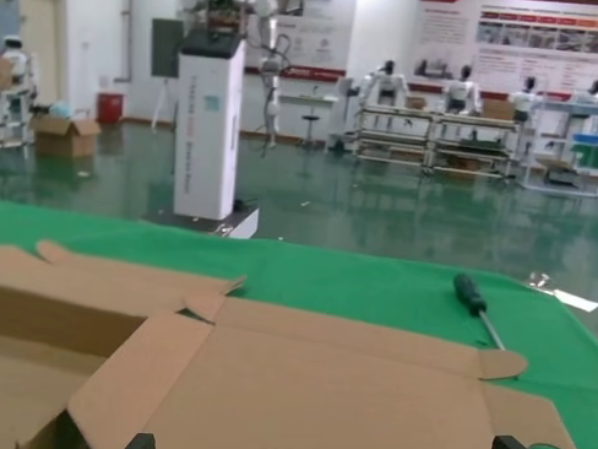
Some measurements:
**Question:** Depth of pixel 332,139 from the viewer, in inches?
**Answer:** The camera is 250.3 in from pixel 332,139.

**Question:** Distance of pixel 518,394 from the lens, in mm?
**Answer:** Close to 424 mm.

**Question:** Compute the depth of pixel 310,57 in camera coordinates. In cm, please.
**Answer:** Roughly 636.6 cm.

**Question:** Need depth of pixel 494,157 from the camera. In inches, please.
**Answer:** Roughly 228.9 in.

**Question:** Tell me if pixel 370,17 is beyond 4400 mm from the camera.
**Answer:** Yes

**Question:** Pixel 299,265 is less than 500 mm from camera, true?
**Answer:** No

